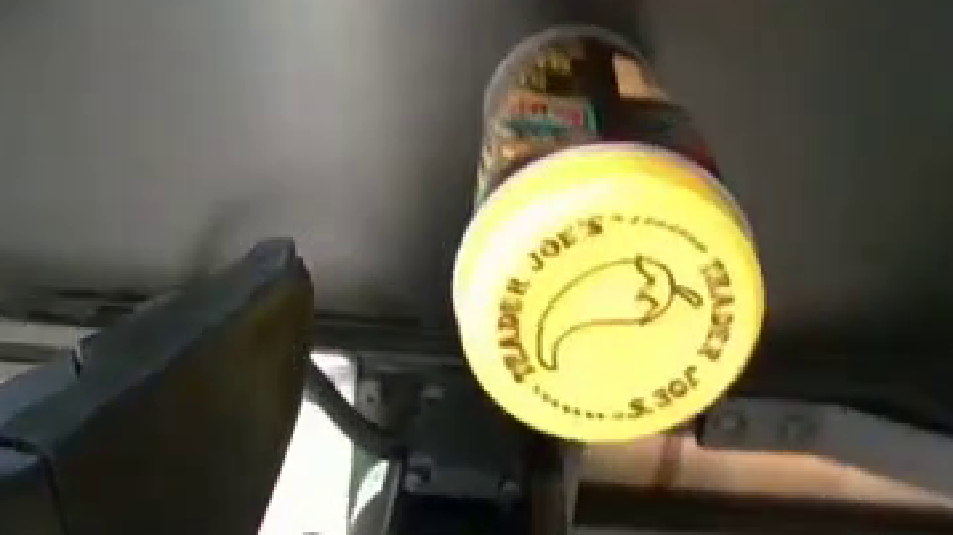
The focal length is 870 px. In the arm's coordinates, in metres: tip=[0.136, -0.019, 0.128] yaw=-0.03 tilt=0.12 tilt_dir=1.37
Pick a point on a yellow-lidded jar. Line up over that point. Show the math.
Yellow-lidded jar: at (605, 267)
Going straight down, the gripper lands at: (619, 232)
Gap right in the picture ~ -0.002 m
Gap up in the picture ~ -0.006 m
Picture right, in the arm's axes = (cos(yaw), sin(yaw)) = (cos(-0.03), sin(-0.03)) = (1.000, -0.030)
Picture up, in the arm's axes = (-sin(yaw), cos(yaw)) = (0.030, 1.000)
Move = gap right * picture right + gap up * picture up = -0.002 * (1.000, -0.030) + (-0.006) * (0.030, 1.000) = (-0.002, -0.006) m
Target = tip + move = (0.136, -0.019) + (-0.002, -0.006) = (0.134, -0.025) m
Length of the move = sqrt((-0.002)**2 + (-0.006)**2) = 0.006 m
Lined up to begin with (within 0.02 m)? 0.006 < 0.02, so yes
